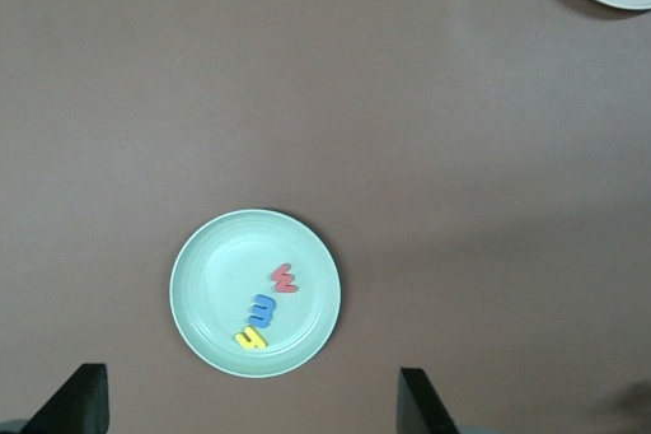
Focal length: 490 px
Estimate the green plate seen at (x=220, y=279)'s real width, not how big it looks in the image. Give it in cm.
approx. 20.0 cm

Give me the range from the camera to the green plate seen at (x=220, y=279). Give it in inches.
approx. 23.4 in

